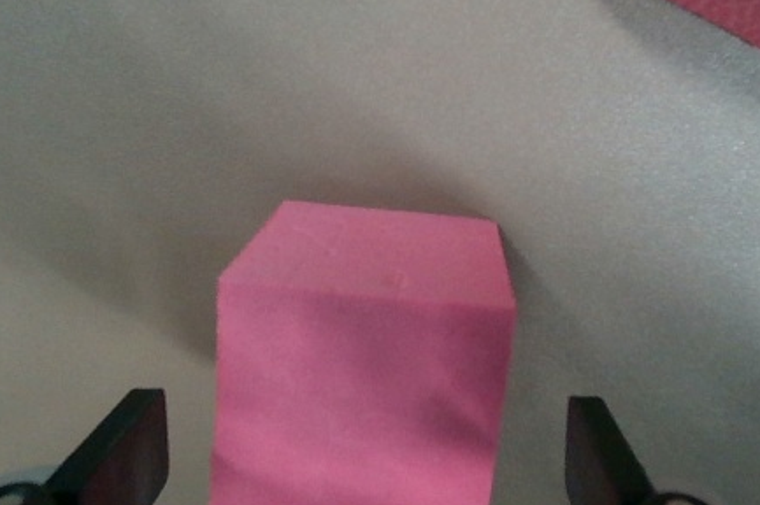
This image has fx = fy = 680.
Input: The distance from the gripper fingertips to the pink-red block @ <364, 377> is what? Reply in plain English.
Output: Approximately 3.6 cm.
